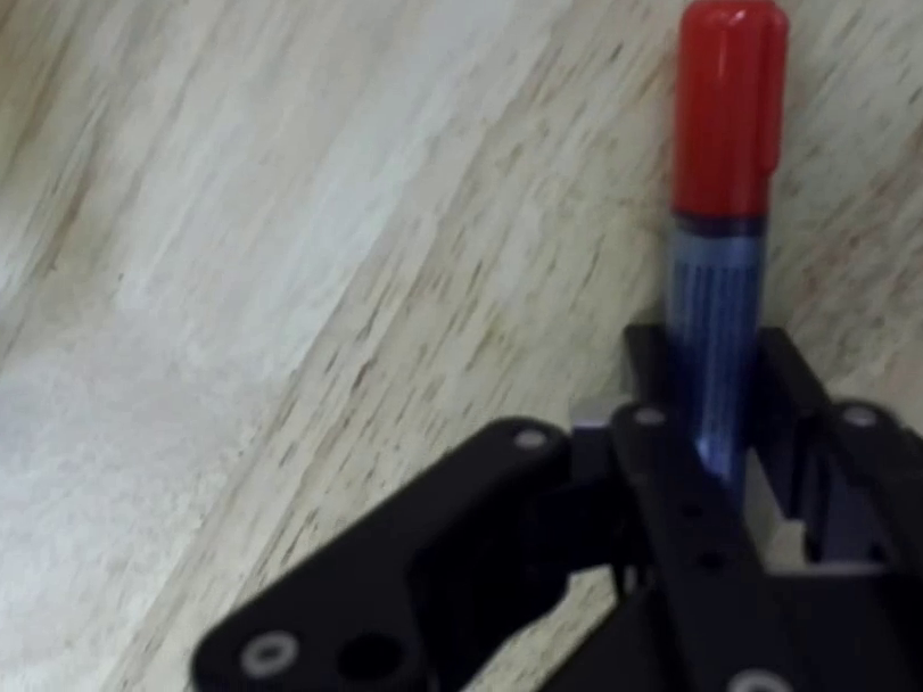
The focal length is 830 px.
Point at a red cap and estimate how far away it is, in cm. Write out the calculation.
Location: (735, 27)
Edge pixels: (678, 104), (782, 110)
Size in pixels = √((782 - 678)² + (110 - 104)²) = 104 px
Real size ≈ 1.8 cm
Distance from the camera = focal length · real size / size in pixels = 830 · 1.8 / 104 = 14.4 cm
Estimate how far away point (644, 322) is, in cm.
17.1
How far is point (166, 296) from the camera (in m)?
0.168
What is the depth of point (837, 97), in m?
0.157
